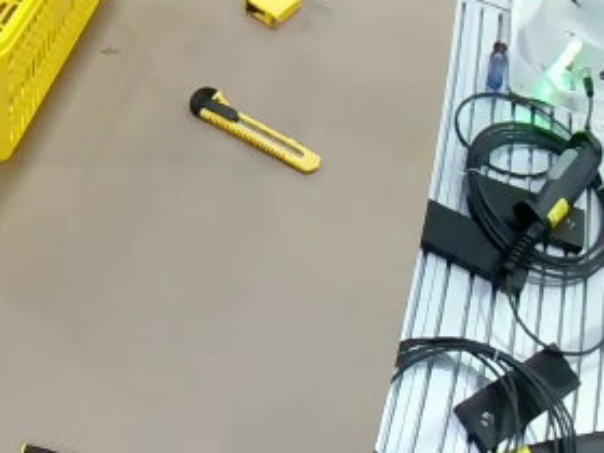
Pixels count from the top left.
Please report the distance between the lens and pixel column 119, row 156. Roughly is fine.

approx. 72 cm

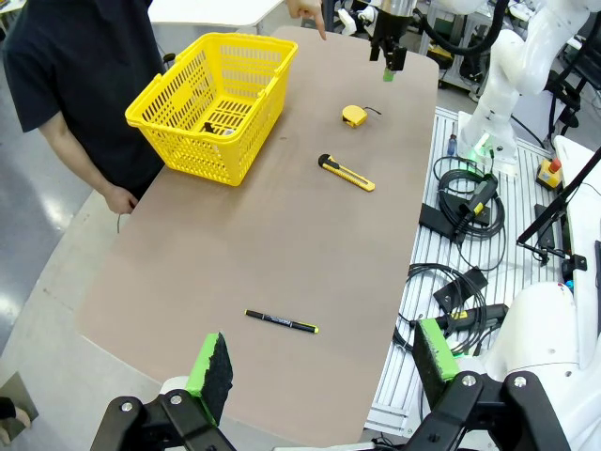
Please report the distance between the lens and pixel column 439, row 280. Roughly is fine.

approx. 79 cm

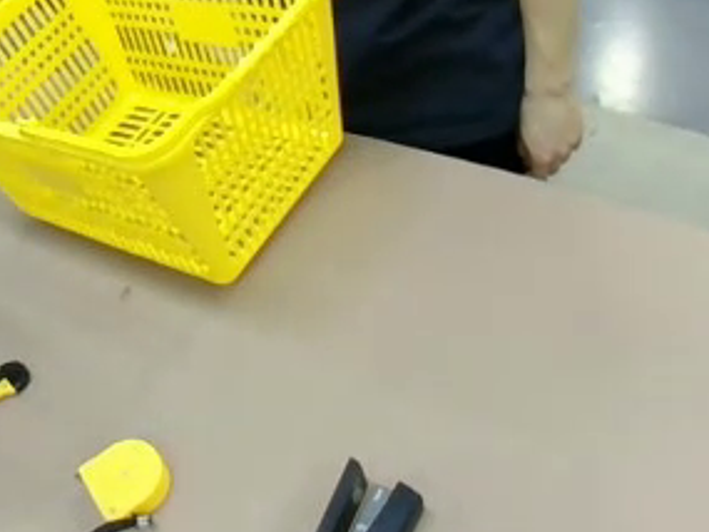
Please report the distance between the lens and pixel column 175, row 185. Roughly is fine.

approx. 61 cm

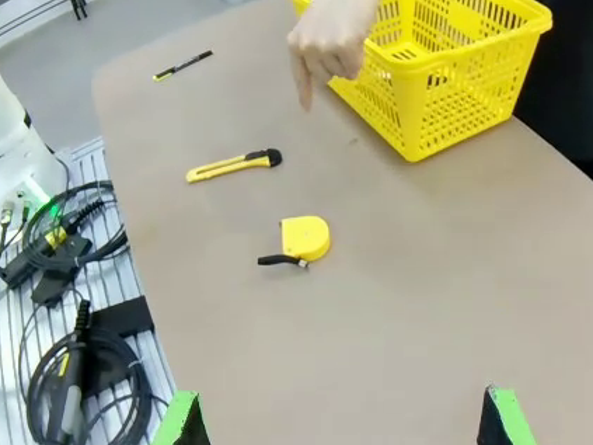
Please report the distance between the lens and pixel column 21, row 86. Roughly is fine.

approx. 317 cm

